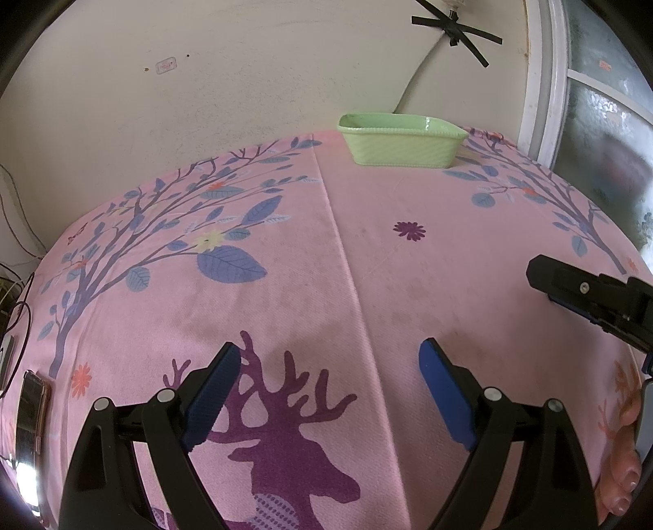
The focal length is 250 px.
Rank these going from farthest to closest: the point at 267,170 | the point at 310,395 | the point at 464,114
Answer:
1. the point at 464,114
2. the point at 267,170
3. the point at 310,395

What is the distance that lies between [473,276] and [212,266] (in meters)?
0.197

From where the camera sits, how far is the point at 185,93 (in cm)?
28.3

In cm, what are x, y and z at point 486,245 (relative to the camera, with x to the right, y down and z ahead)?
(13.3, -2.7, 17.7)

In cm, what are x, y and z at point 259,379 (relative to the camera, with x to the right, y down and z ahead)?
(-3.5, 5.4, 12.2)

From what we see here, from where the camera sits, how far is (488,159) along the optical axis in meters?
0.334

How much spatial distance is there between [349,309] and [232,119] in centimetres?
39.0

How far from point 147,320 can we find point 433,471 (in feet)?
0.677

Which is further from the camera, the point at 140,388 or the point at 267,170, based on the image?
the point at 267,170

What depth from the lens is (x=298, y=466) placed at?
0.297 ft

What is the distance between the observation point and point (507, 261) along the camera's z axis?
0.163 metres

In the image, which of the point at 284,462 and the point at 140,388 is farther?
the point at 140,388

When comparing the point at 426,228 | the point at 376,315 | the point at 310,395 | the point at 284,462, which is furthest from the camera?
the point at 426,228

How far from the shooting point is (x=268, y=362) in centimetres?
12.9

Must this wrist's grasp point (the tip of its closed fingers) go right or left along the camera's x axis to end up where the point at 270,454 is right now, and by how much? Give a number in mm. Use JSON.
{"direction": "left", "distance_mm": 26}

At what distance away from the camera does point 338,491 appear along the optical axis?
0.265ft

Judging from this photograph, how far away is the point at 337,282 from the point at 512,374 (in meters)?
0.126

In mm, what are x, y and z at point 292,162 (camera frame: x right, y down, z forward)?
(-50, -168, 336)

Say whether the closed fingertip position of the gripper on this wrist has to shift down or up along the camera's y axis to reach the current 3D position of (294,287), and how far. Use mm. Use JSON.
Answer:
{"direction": "up", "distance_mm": 28}

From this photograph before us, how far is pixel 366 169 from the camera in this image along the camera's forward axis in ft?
0.958

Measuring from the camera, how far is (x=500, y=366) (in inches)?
4.34

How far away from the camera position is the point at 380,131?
0.249 meters

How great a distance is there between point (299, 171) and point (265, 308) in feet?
0.717

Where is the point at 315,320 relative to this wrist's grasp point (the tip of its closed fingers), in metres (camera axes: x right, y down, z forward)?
(-0.006, -0.010, 0.015)

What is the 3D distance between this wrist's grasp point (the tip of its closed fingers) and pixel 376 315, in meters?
0.035

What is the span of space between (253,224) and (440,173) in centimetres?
23.5

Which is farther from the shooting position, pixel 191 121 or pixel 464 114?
pixel 464 114
